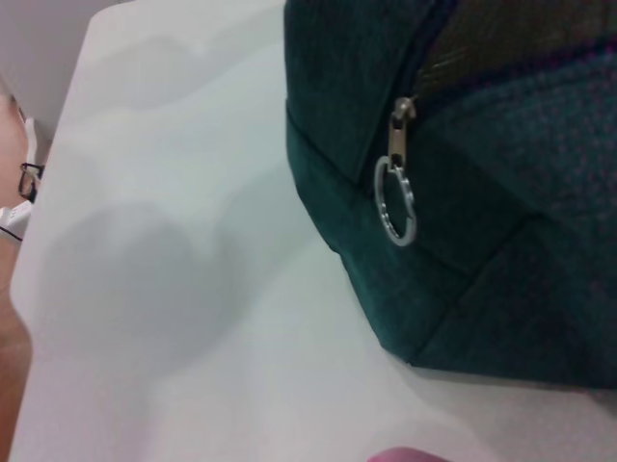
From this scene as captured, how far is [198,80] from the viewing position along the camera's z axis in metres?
0.481

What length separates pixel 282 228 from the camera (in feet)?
1.096

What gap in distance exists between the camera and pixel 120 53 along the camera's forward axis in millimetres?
535

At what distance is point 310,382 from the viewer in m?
0.258

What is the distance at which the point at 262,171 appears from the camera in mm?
381

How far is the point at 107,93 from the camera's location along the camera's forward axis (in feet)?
1.592

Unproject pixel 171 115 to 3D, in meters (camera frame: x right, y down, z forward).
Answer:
(-0.110, -0.090, 0.447)

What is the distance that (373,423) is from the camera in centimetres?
24.1

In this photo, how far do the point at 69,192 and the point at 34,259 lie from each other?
6.0cm

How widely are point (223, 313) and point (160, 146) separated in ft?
0.572

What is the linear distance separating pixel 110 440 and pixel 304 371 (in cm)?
8.7

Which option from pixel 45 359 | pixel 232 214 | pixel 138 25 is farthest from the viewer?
pixel 138 25

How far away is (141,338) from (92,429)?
0.047 m

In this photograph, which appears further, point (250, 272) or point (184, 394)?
point (250, 272)

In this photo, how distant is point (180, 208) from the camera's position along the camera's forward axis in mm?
358

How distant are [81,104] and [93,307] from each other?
23.7 centimetres

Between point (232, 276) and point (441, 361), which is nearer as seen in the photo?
point (441, 361)

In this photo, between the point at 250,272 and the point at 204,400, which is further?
the point at 250,272

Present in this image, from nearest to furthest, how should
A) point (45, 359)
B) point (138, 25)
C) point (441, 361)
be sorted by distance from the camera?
1. point (441, 361)
2. point (45, 359)
3. point (138, 25)

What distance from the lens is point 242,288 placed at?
0.302m

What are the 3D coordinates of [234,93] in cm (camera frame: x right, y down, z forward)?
(-6.3, -10.9, 45.7)

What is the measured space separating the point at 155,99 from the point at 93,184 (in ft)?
0.365

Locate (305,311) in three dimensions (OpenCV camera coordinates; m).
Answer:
(-0.005, 0.039, 0.287)
